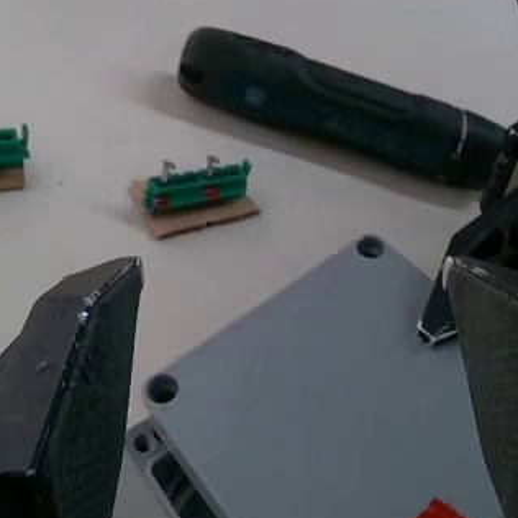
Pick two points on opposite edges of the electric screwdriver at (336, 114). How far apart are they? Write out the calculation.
True span ≈ 3.5 cm
Edges: (328, 141), (350, 73)
Apparent span = √((350 - 328)² + (141 - 73)²) = 71 px
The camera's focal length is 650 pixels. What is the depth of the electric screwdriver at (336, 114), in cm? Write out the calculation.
Depth = focal length × true span / apparent span = 650 × 3.5 / 71 = 32.0 cm
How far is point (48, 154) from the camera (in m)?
0.27
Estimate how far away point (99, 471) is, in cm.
7.3
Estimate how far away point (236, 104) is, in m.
0.31
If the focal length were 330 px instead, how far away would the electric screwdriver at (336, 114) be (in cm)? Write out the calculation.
Depth = focal length × true span / apparent span = 330 × 3.5 / 71 = 16.3 cm
